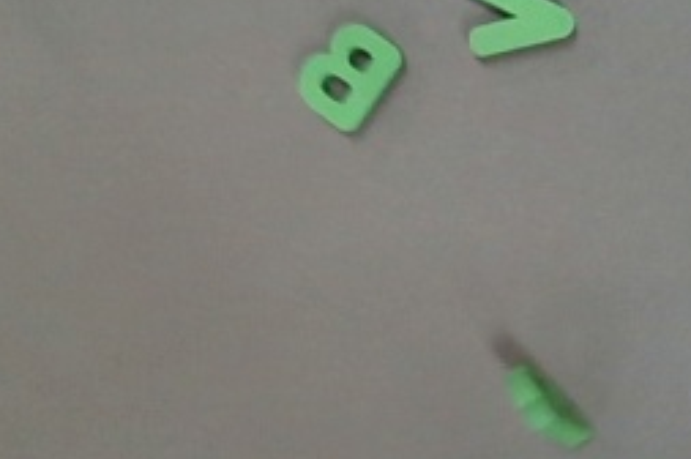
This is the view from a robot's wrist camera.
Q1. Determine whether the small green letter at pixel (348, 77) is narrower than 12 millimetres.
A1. no

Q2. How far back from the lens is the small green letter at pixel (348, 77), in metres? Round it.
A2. ~0.34 metres

